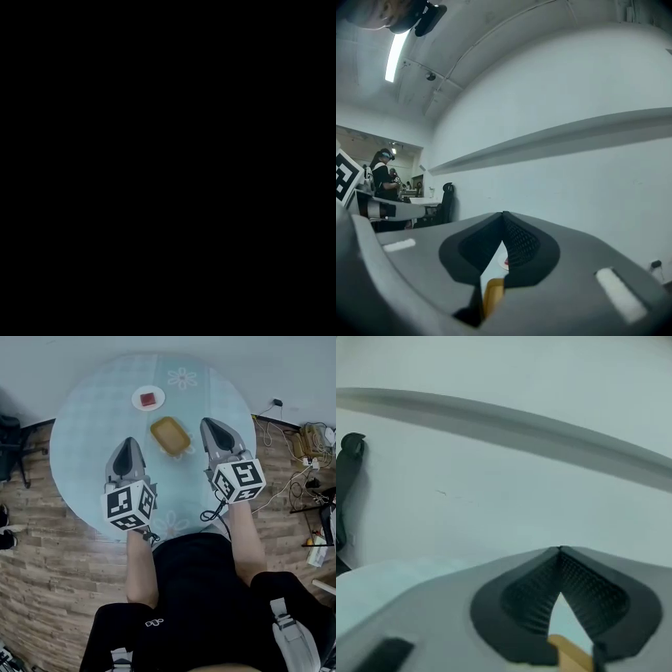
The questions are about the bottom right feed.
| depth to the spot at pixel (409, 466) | 98.0 centimetres |
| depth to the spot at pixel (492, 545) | 89.1 centimetres |
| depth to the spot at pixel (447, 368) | 74.5 centimetres |
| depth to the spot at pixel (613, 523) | 75.2 centimetres |
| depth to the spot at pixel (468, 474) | 90.1 centimetres |
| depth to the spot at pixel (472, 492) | 90.1 centimetres |
